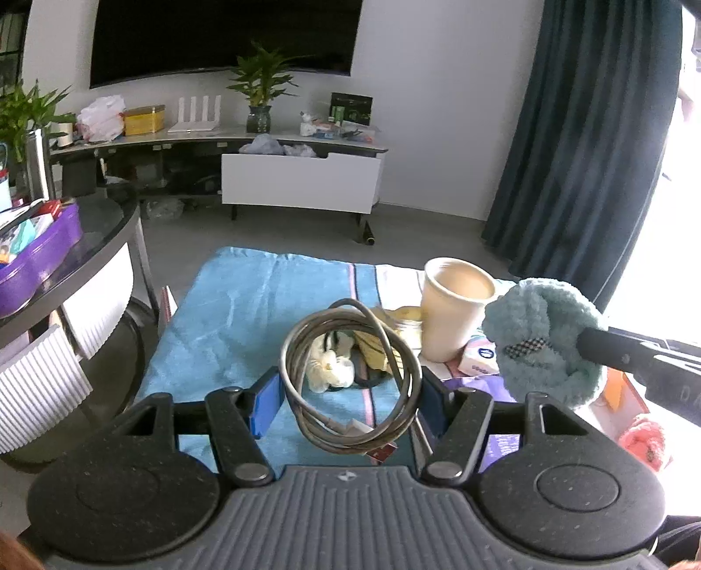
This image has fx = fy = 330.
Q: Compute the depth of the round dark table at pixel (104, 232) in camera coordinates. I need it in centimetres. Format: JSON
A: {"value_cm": 40.3}
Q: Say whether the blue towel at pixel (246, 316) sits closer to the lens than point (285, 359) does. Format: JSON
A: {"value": false}
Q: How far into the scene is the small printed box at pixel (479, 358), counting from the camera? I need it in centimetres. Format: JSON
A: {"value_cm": 33.8}
